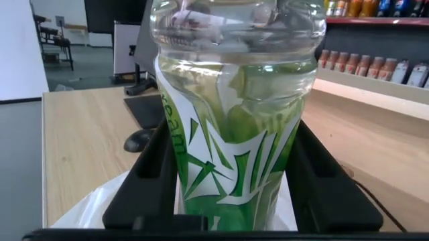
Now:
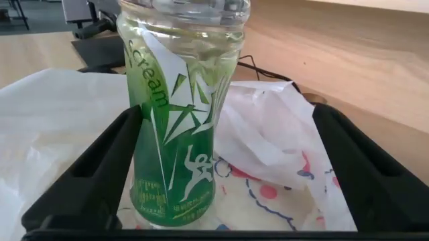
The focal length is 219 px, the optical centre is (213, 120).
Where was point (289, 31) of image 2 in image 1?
[317, 107]
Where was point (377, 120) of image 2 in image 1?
[405, 198]
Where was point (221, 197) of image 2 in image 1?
out of view
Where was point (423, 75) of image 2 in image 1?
out of view
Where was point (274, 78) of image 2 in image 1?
hidden
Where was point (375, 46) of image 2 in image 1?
[397, 130]
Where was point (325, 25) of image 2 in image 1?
[350, 106]
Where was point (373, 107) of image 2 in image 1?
[400, 184]
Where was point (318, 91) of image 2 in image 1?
[345, 162]
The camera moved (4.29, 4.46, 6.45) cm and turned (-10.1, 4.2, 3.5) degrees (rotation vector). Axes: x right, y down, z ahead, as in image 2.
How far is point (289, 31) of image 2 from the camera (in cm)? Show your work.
Same point in image 1: (317, 107)
Lens distortion: small
Corrected for the turn = (317, 107) rotated by (10.1, -4.2, -3.5) degrees = (298, 63)
Shift in y = 63 - 31 = 32 px
Pixels from centre = 63 - 120 = -57 px
Depth = (focal length × move down - pixels from centre × move ahead) / shift = (219 × 4.46 - (-57) × 6.45) / 32 = (976.74 - (-367.65)) / 32 = 1344.39 / 32 = 42.0 cm
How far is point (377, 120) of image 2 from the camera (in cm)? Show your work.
Same point in image 1: (405, 198)
Lens distortion: small
Corrected for the turn = (405, 198) rotated by (10.1, -4.2, -3.5) degrees = (374, 143)
Shift in y = 143 - 120 = 23 px
Pixels from centre = 143 - 120 = 23 px
Depth = (focal length × move down - pixels from centre × move ahead) / shift = (219 × 4.46 - 23 × 6.45) / 23 = (976.74 - 148.35) / 23 = 828.39 / 23 = 36.0 cm
